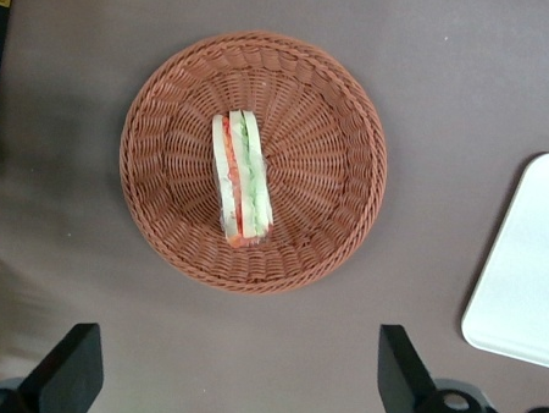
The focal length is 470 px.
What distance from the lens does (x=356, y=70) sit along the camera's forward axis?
0.532 metres

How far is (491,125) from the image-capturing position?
54.2cm

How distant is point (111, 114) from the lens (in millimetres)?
562

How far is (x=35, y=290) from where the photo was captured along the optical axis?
638mm

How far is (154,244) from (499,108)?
0.427 metres

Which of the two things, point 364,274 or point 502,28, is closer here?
point 502,28

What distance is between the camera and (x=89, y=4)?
0.527 metres

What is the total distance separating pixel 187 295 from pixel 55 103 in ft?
0.948

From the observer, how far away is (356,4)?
1.678 ft

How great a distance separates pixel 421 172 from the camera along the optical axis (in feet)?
1.846

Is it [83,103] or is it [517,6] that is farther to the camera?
[83,103]

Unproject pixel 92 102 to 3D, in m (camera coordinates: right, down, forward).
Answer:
(-0.218, -0.125, 0.559)

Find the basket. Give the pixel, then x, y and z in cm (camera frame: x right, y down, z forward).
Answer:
(325,125), at (5.8, -9.3, 53.5)

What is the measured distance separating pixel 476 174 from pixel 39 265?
56.5cm

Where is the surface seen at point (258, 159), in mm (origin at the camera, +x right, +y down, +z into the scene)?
(-17, -50, 493)

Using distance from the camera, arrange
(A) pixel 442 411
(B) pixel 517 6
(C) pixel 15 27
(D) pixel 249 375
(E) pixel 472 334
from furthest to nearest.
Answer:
(D) pixel 249 375, (E) pixel 472 334, (C) pixel 15 27, (B) pixel 517 6, (A) pixel 442 411

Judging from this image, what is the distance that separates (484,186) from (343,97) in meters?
0.213

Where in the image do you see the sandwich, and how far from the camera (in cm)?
(242, 177), 47.9 cm

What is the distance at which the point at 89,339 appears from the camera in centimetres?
14.3
